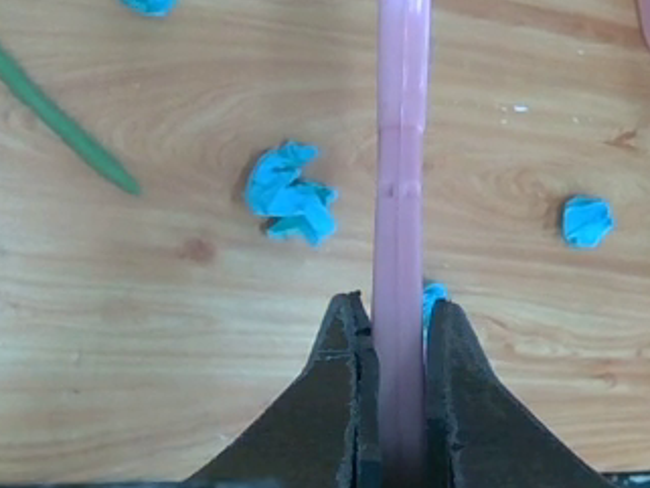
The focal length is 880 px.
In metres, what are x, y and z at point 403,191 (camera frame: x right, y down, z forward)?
(0.015, -0.010, 0.162)

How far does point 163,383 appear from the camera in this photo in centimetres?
44.1

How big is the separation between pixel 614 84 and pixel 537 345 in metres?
0.164

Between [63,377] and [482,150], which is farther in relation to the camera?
[482,150]

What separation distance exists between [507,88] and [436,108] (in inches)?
1.85

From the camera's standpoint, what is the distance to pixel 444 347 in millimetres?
115

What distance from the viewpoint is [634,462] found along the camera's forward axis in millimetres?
532

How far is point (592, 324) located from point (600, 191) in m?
0.081

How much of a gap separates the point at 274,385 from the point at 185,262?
0.079 metres

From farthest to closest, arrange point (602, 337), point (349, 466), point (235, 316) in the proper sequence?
point (602, 337)
point (235, 316)
point (349, 466)

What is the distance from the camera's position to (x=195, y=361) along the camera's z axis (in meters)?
0.445

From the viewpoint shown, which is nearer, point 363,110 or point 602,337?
point 363,110

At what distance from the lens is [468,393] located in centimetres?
9.9

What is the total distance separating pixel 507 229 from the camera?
495mm

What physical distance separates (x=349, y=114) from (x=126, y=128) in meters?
0.113

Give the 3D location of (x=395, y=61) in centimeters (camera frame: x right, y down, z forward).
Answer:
(1.4, -3.4, 16.3)

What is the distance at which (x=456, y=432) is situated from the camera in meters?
0.088

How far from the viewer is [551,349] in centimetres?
50.9

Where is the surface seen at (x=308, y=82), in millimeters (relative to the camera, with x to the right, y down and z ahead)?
(-7, -84, 453)

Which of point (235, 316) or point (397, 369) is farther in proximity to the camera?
point (235, 316)

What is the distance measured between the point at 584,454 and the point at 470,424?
46.6 centimetres

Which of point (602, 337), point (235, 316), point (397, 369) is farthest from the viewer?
point (602, 337)

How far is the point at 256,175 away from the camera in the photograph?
437 millimetres
